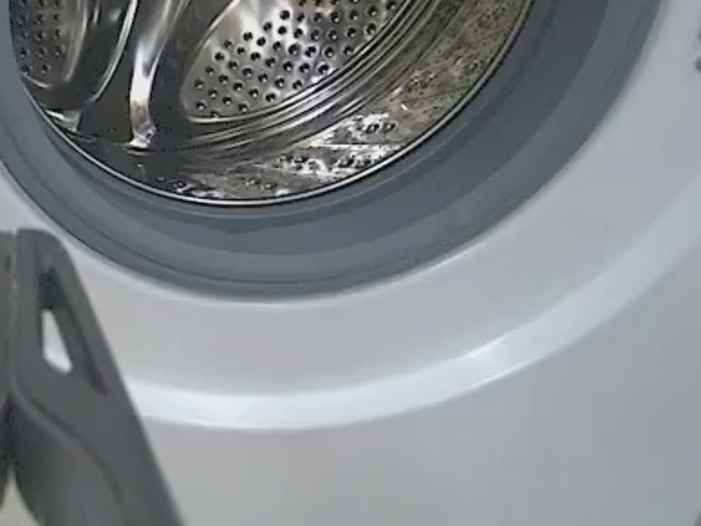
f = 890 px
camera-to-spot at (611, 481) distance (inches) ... 24.5
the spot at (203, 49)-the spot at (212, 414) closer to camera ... spot at (212, 414)
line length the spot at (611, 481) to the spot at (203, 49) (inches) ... 18.1
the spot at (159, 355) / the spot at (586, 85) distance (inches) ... 10.2
